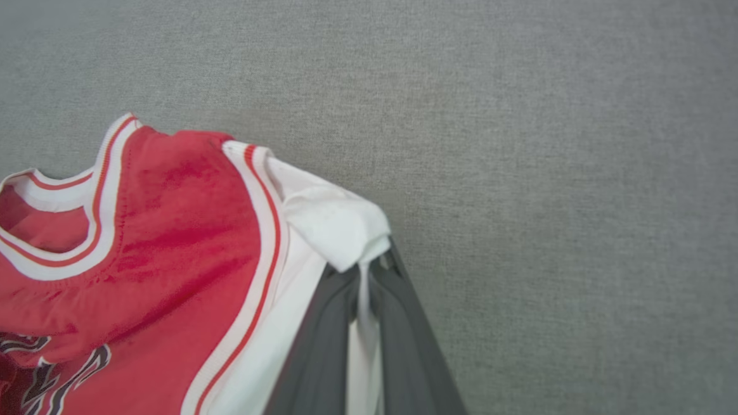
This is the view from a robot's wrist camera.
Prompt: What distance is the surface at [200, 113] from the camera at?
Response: 19.7 centimeters.

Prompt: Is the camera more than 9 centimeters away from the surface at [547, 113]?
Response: Yes.

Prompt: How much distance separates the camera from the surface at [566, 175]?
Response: 15.9 centimeters.

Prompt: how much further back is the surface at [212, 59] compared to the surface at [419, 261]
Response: 5.4 centimeters.

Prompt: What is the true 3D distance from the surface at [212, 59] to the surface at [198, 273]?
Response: 14.8 centimeters.

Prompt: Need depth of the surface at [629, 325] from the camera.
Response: 13.8 centimeters.

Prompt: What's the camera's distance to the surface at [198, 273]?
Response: 15.3 centimeters.

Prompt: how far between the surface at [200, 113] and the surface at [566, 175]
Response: 21.8 centimeters.

